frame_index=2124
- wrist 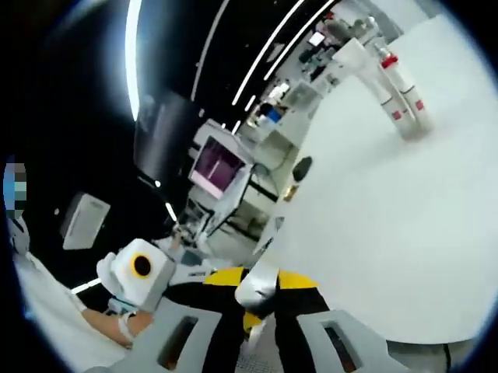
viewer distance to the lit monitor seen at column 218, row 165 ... 0.78 m
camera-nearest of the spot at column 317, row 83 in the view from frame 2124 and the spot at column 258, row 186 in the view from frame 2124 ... the spot at column 258, row 186 in the view from frame 2124
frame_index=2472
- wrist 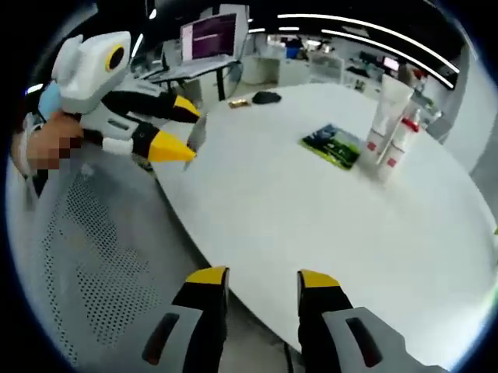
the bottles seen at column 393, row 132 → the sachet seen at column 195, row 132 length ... 0.30 m
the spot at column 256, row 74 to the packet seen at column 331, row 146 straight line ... 3.45 m
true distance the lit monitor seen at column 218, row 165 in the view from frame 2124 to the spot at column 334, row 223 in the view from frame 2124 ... 0.63 m
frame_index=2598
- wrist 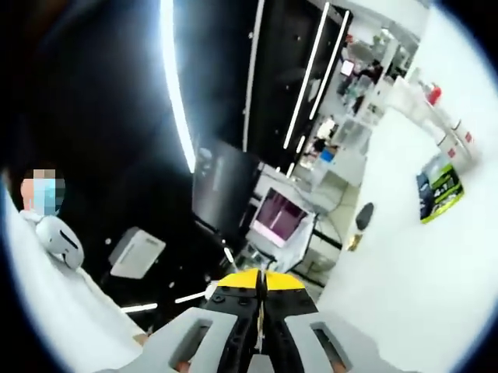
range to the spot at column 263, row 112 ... 3.56 m
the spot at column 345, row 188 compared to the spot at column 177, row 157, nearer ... the spot at column 177, row 157
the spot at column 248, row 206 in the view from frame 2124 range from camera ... 2.06 m
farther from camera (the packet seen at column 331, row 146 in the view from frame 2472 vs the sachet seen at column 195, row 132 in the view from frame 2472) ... the packet
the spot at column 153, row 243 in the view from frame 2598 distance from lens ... 2.18 m
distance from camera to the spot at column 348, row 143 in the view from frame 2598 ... 1.82 m
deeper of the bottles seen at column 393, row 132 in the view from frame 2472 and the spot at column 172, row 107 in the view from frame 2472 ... the bottles seen at column 393, row 132 in the view from frame 2472
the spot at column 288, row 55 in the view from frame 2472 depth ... 2.03 m
